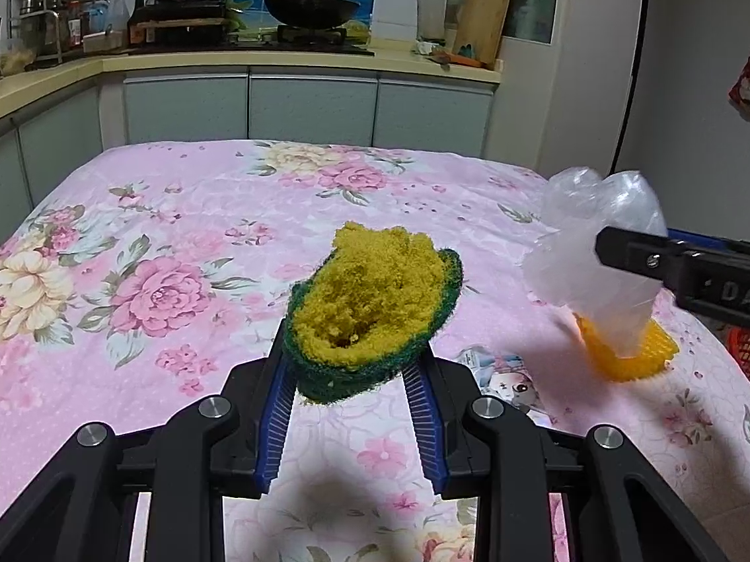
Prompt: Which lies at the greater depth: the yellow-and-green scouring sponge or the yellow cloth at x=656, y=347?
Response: yellow cloth

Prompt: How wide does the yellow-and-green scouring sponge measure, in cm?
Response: 2.9

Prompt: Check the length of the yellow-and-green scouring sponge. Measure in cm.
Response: 5.0

